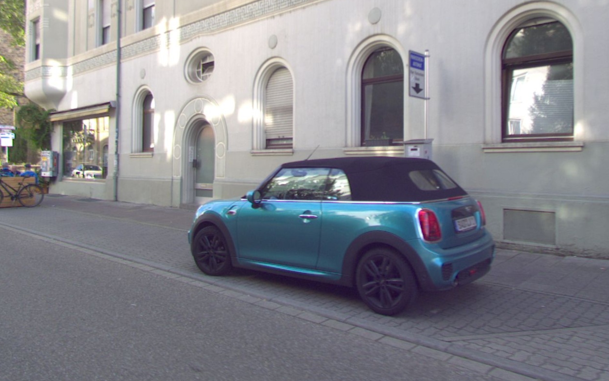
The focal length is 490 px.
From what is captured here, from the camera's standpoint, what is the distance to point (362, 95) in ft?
32.0

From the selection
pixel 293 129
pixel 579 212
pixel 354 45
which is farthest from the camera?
pixel 293 129

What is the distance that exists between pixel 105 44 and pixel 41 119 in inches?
189

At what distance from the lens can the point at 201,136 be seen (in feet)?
45.2

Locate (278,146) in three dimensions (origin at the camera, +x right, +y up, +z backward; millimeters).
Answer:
(-620, 1015, -11573)

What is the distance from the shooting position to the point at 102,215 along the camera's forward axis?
13653 mm

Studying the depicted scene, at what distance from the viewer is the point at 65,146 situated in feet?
67.3

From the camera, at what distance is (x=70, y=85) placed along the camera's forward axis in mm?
19470

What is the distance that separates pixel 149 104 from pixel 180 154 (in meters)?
3.34

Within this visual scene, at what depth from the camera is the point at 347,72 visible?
9.66 meters

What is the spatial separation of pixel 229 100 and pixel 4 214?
7.48m

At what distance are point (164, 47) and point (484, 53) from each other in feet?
33.4

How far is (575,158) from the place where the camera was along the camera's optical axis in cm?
675

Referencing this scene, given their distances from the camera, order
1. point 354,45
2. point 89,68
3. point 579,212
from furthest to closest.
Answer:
point 89,68, point 354,45, point 579,212

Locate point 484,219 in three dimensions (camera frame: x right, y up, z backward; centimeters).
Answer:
(186, -28, -499)

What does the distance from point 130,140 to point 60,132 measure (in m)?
6.10

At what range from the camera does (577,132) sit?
23.4ft

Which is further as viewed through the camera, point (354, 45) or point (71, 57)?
point (71, 57)

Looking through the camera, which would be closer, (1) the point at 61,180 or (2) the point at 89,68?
(2) the point at 89,68

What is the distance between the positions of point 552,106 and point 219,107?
26.6ft

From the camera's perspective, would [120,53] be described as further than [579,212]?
Yes

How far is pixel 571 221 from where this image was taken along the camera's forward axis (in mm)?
6786

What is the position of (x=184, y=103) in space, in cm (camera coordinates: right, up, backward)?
(-342, 241, -1377)
